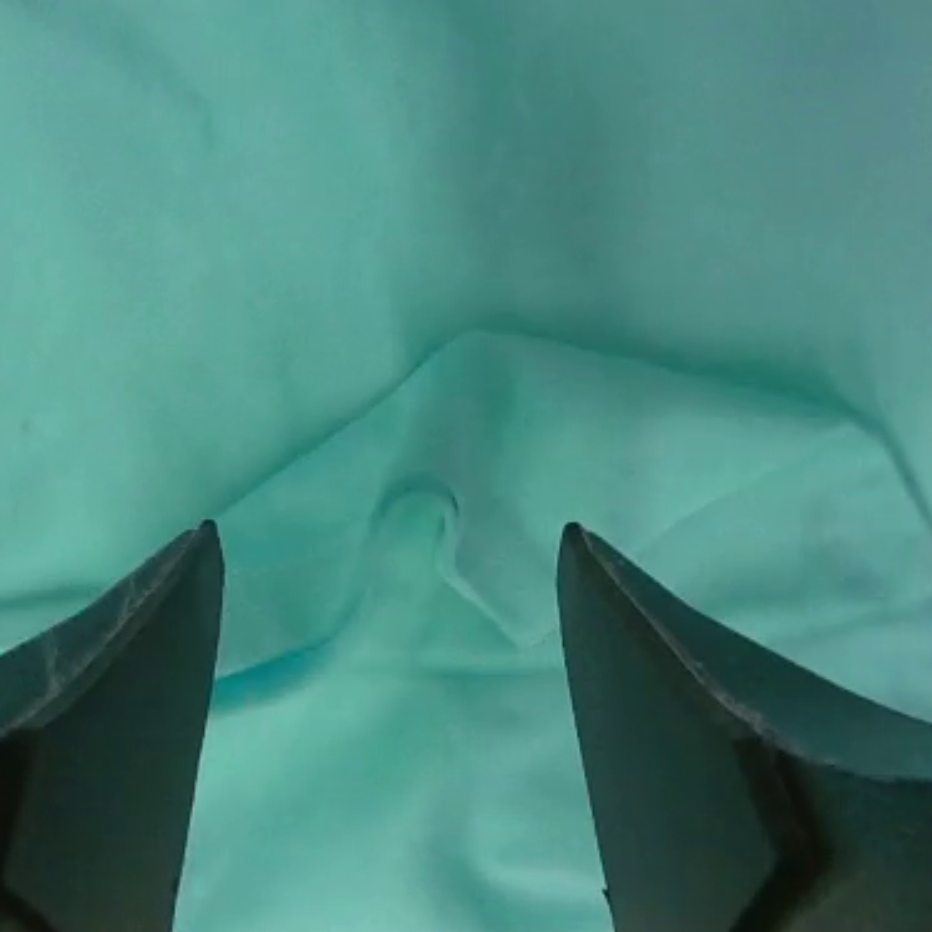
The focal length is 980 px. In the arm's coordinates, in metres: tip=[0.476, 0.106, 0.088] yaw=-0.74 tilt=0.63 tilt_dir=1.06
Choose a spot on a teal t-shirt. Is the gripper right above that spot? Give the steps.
Teal t-shirt: pixel (401, 198)
Spot straight below the gripper: (442, 438)
Gap right in the image ≈ -0.008 m
Gap up in the image ≈ 0.051 m
Image right, in the arm's axes = (cos(yaw), sin(yaw)) = (cos(-0.74), sin(-0.74)) = (0.738, -0.674)
Image up, in the arm's axes = (-sin(yaw), cos(yaw)) = (0.674, 0.738)
Move = gap right * image right + gap up * image up = -0.008 * (0.738, -0.674) + 0.051 * (0.674, 0.738) = (0.028, 0.043) m
Goal = tip + move = (0.476, 0.106) + (0.028, 0.043) = (0.504, 0.149) m
Length of the move = sqrt(0.028^2 + 0.043^2) = 0.051 m
Lined up (within 0.02 m)? 0.051 >= 0.02, so no
